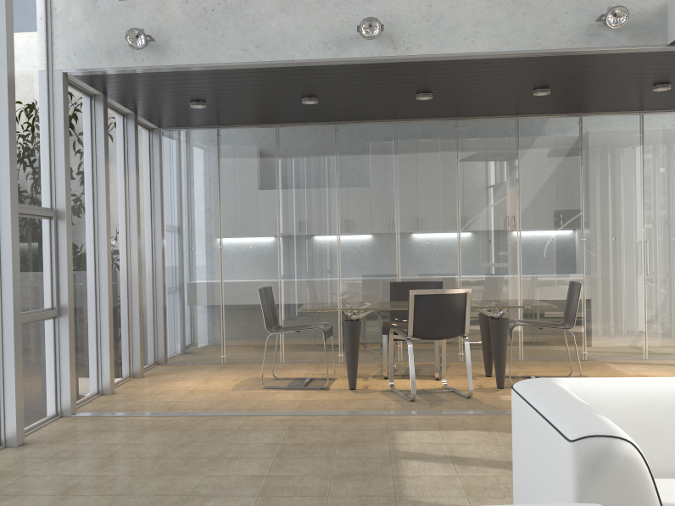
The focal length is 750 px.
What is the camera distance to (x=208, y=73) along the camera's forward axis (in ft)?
19.7

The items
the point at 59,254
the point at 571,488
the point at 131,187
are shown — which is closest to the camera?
the point at 571,488

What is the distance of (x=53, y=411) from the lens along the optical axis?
5717 mm

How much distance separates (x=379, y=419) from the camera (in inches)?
218

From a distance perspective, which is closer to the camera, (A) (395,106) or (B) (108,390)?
(B) (108,390)

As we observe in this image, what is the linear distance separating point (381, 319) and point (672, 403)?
5630 mm

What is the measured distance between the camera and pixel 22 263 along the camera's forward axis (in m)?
5.25

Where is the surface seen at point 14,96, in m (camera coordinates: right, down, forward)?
(-2.16, -1.05, 4.95)

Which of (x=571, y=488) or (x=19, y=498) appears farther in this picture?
(x=19, y=498)

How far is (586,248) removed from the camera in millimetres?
8320

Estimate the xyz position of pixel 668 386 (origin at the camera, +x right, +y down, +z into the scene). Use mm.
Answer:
(1262, 508, 2917)

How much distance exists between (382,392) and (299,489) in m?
2.79

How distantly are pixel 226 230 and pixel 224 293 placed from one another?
71 cm

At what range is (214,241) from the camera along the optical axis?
8472mm

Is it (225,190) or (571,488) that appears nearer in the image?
(571,488)

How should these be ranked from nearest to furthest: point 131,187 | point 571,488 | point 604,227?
point 571,488
point 131,187
point 604,227

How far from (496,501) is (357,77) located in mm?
3790

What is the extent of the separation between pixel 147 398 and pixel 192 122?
126 inches

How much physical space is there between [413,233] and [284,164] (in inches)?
64.6

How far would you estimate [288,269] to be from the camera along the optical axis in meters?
8.49

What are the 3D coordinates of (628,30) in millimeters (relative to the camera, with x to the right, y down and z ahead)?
(2124, -1621, 5611)

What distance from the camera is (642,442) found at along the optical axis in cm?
283

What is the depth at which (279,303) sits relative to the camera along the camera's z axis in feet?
27.9
